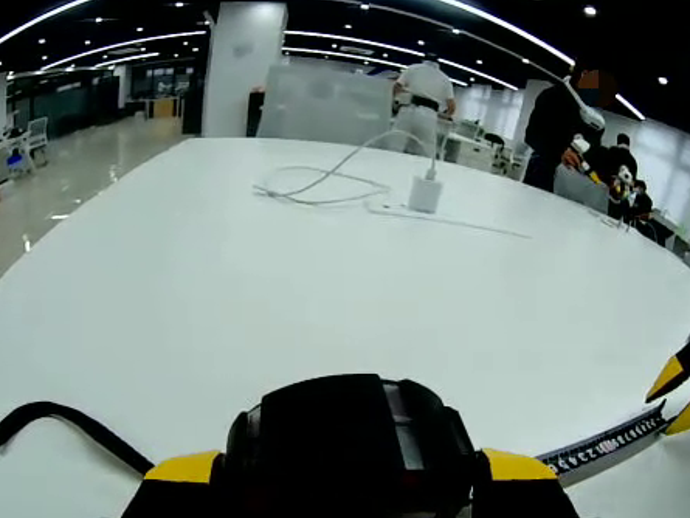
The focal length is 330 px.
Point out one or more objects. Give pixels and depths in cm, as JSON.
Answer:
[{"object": "tape measure", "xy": [348, 447], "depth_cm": 6.9}]

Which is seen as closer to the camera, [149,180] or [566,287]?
[566,287]

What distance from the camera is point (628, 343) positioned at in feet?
0.901

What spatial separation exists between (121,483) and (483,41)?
6.046 m

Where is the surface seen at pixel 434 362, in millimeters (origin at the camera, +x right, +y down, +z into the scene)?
(63, 71, 216)

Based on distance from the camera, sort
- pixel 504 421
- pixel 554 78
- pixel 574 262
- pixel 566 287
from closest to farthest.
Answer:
pixel 504 421 < pixel 566 287 < pixel 574 262 < pixel 554 78

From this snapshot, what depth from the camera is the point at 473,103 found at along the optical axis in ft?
18.266

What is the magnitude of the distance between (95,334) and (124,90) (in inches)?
231.93

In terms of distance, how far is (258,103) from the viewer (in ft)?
12.870

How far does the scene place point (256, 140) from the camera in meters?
0.892

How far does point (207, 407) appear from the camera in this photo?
158 mm

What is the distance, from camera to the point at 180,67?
13.474 feet

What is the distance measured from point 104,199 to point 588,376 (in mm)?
653

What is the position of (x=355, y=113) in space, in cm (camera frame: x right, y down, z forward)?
(3.1, -49.6, 104.5)

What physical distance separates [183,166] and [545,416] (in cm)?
68.1

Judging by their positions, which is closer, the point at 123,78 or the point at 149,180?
the point at 149,180

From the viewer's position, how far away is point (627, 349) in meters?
0.262

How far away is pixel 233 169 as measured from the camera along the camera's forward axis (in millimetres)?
581
